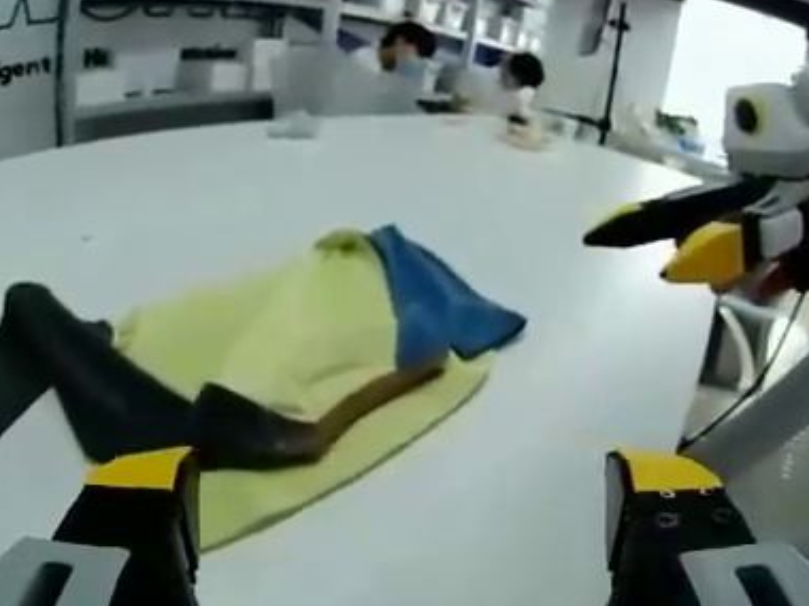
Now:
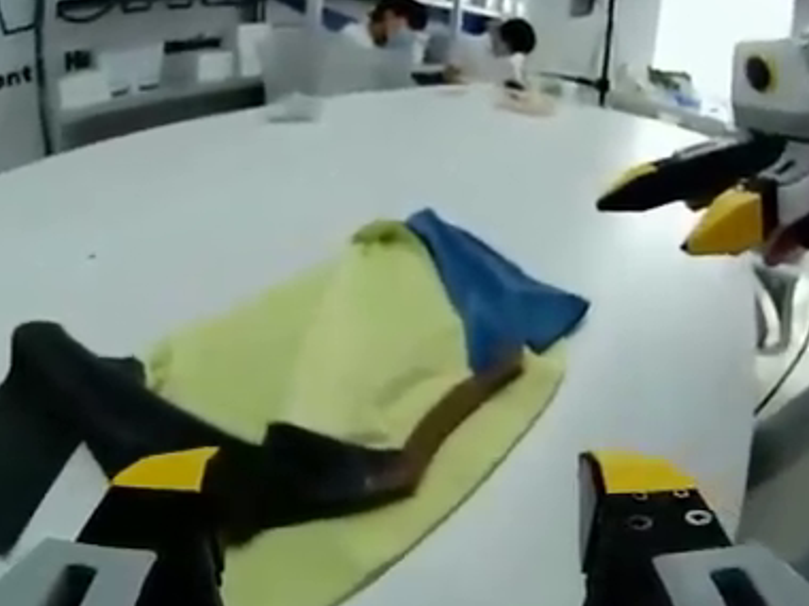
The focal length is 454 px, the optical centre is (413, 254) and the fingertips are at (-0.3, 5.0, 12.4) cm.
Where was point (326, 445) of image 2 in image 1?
[250, 408]
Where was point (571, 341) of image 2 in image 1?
[501, 352]
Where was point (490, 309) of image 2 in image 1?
[429, 316]
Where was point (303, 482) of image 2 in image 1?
[225, 438]
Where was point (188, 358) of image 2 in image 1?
[151, 328]
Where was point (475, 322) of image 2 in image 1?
[410, 326]
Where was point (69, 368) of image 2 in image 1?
[50, 326]
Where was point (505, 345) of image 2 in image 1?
[433, 348]
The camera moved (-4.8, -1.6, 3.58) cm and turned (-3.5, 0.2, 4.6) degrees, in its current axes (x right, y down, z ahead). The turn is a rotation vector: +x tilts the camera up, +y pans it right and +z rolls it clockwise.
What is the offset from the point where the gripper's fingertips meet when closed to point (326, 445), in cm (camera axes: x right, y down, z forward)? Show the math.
Same point in image 1: (250, 408)
Lens distortion: too large to triangulate
Depth ≈ 22.3 cm
Right of the camera ≈ -4.6 cm
Down from the camera ≈ 10.1 cm
From the fingertips = (right, down, depth) − fingertips = (-4.6, 10.1, 22.3) − (-0.3, 5.0, 12.4) = (-4.3, 5.1, 9.9) cm
Between the fingers? no
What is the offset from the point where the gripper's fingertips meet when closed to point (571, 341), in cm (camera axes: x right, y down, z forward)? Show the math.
Same point in image 1: (501, 352)
Lens distortion: too large to triangulate
Depth ≈ 34.7 cm
Right of the camera ≈ 12.8 cm
Down from the camera ≈ 7.0 cm
From the fingertips = (right, down, depth) − fingertips = (12.8, 7.0, 34.7) − (-0.3, 5.0, 12.4) = (13.1, 2.0, 22.3) cm
Between the fingers? no
